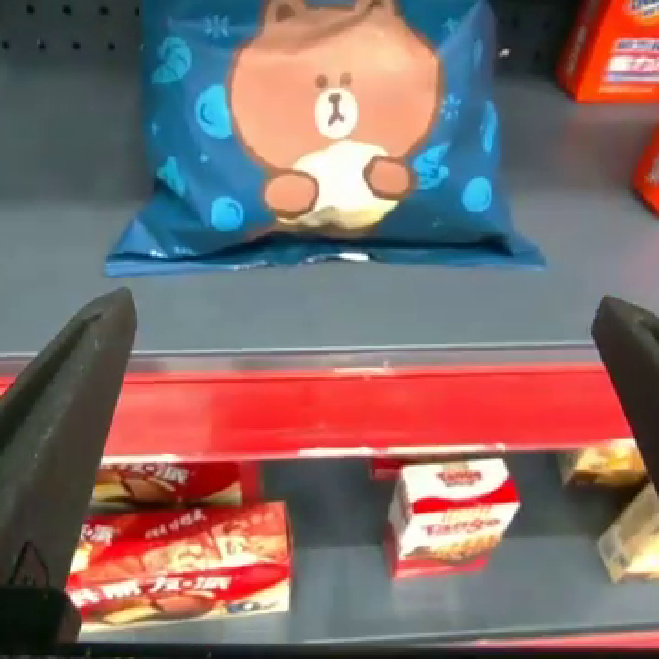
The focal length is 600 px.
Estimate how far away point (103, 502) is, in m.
0.592
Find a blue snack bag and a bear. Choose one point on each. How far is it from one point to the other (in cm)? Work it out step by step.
Blue snack bag: pixel (323, 125), depth ≈ 24.3 cm
Bear: pixel (335, 75), depth ≈ 23.8 cm
Offset across the image ≈ 1.9 cm
Depth offset = 24.3 − 23.8 = 0.5 cm
Distance = √(offset across the image² + depth offset²) = √(1.9² + 0.5²) = 2.0 cm
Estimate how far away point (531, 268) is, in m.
0.299
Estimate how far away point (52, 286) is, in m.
0.274
